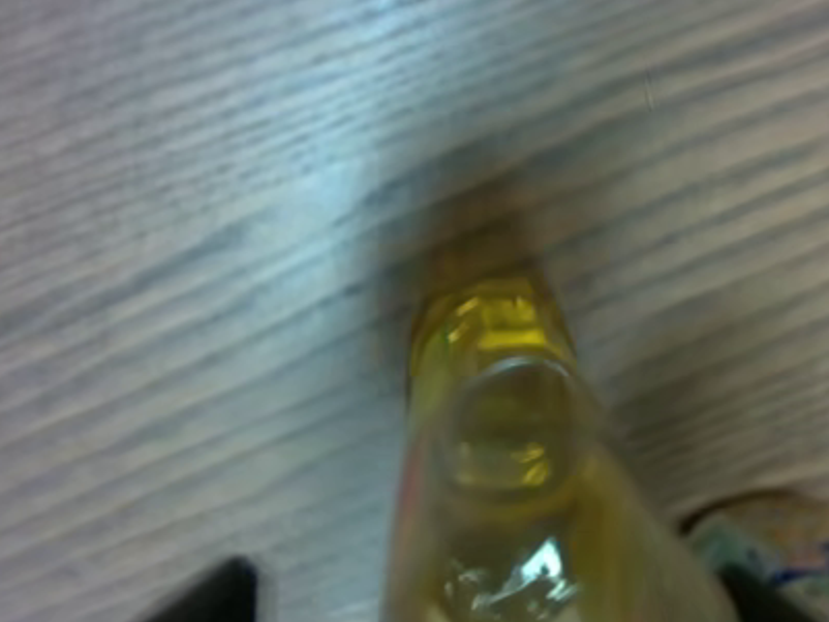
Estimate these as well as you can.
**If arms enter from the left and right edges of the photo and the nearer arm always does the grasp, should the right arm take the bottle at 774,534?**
Yes

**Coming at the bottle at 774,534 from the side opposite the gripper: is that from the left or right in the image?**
Right

